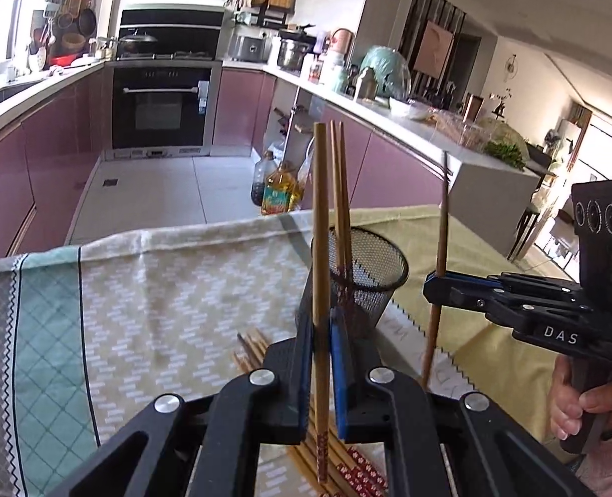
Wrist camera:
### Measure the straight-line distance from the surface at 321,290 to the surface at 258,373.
The surface at 258,373 lies at a distance from the surface at 321,290 of about 45 millimeters.

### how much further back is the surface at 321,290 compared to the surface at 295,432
Measured from the camera, the surface at 321,290 sits behind the surface at 295,432 by 50 millimeters.

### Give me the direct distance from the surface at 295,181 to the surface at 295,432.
A straight line from the surface at 295,181 to the surface at 295,432 would be 1754 millimeters long.

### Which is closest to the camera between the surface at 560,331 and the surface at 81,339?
Comparing the surface at 560,331 with the surface at 81,339, the nearer to the camera is the surface at 560,331.

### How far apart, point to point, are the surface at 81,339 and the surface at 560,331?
distance from the surface at 81,339 to the surface at 560,331 is roughly 362 millimeters

